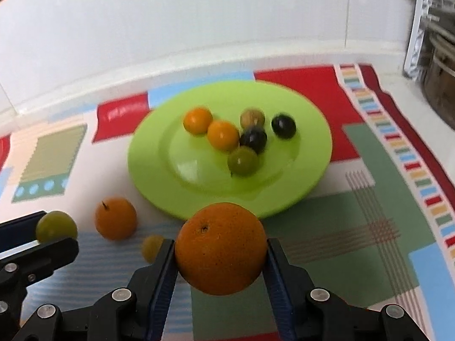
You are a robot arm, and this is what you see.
(1) Tell me which of the green plate and the yellow-green fruit at 57,225 sits nearer to the lens.
Solution: The yellow-green fruit.
(2) Camera-to-large orange at 221,246 range (inches)?
Solution: Approx. 4in.
(3) Please check if the large orange at 221,246's width goes beyond 1in. (yes/no)
Solution: Yes.
